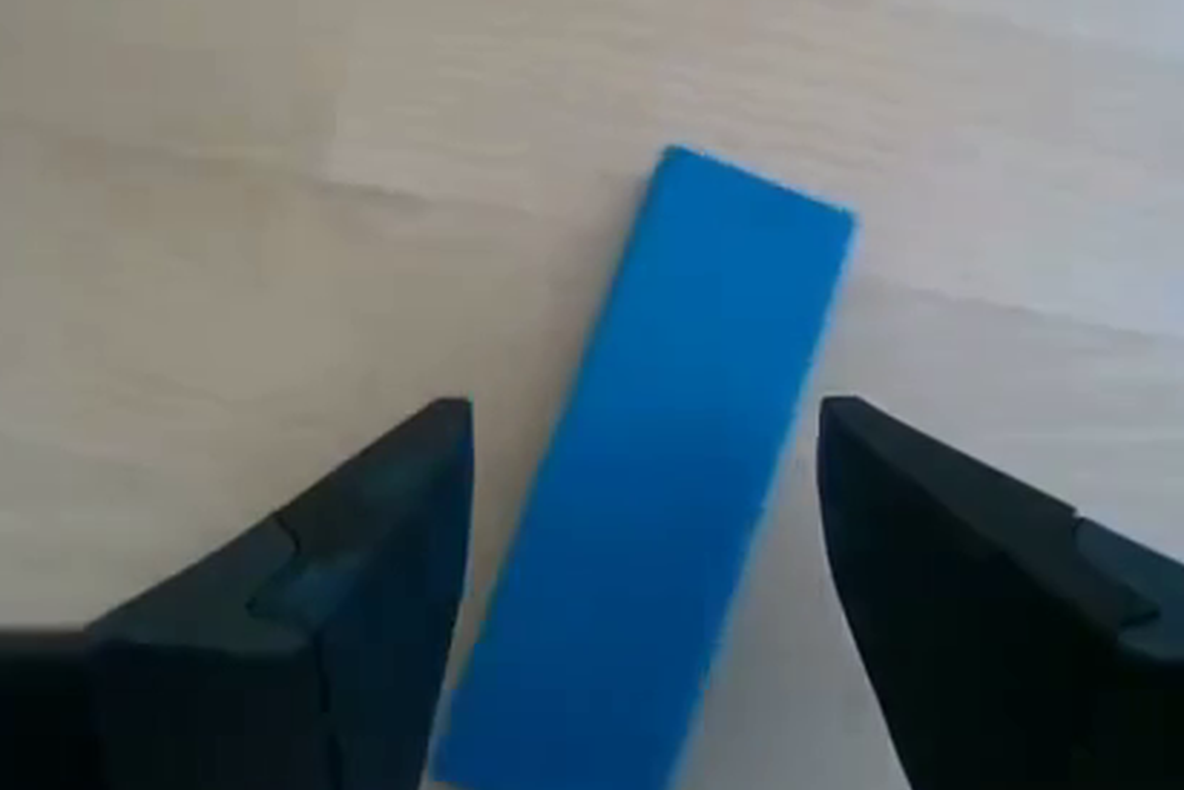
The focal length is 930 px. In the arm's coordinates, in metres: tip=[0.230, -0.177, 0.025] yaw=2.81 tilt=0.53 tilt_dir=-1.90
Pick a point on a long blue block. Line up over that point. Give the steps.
Long blue block: at (696, 403)
Spot straight below the gripper: (643, 449)
Offset right in the image ≈ 0.008 m
Offset up in the image ≈ 0.006 m
Image right, in the arm's axes = (cos(yaw), sin(yaw)) = (cos(2.81), sin(2.81)) = (-0.946, 0.326)
Image up, in the arm's axes = (-sin(yaw), cos(yaw)) = (-0.326, -0.946)
Move = offset right * image right + offset up * image up = 0.008 * (-0.946, 0.326) + 0.006 * (-0.326, -0.946) = (-0.010, -0.003) m
Target = tip + move = (0.230, -0.177) + (-0.010, -0.003) = (0.220, -0.180) m
Length of the move = sqrt((-0.010)^2 + (-0.003)^2) = 0.010 m
Lined up before the move (within 0.02 m)? 0.010 < 0.02, so yes
